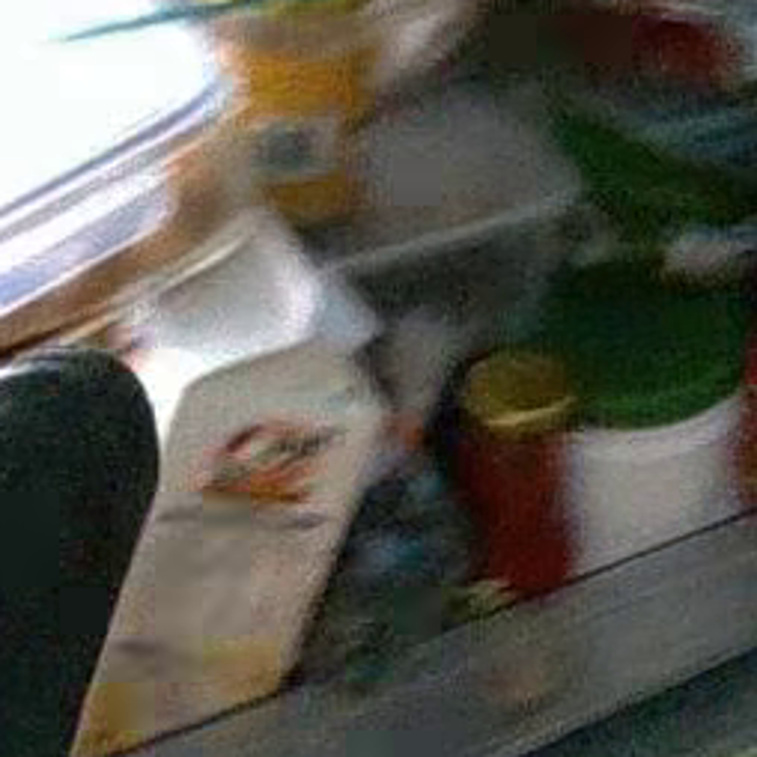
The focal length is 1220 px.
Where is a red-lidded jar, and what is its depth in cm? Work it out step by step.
Position in the image: (517, 400)
Edge pixels: (463, 473), (561, 473)
Size in the image = 561 - 463 = 98 px
Physical size ≈ 3.7 cm
Depth = focal length * physical size / size in the image = 1220 * 3.7 / 98 = 46.1 cm
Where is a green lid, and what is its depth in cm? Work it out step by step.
Position in the image: (689, 356)
Edge pixels: (646, 266), (646, 427)
Size in the image = 427 - 266 = 161 px
Physical size ≈ 6.2 cm
Depth = focal length * physical size / size in the image = 1220 * 6.2 / 161 = 47.0 cm
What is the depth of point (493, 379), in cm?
43.9
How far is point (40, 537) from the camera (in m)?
0.08
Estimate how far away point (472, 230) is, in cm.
44.1
